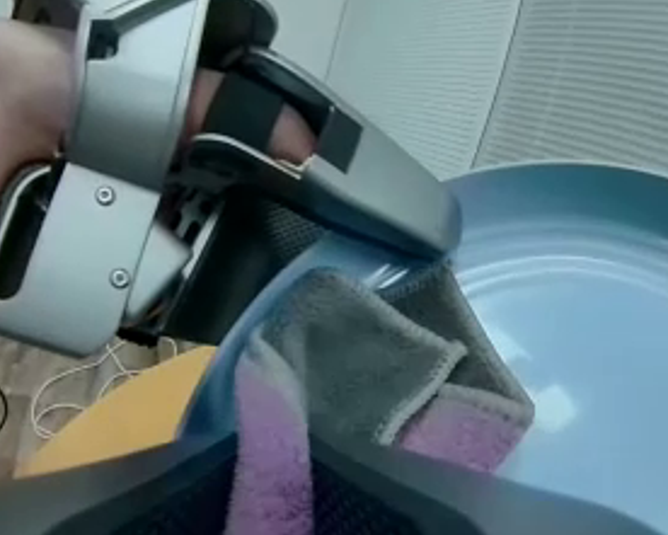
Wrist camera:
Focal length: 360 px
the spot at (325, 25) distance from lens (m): 1.63
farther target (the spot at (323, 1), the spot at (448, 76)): spot at (323, 1)
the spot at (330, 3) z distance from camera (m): 1.59
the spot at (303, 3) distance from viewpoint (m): 1.57
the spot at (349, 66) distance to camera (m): 1.52
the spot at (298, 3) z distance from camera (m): 1.57
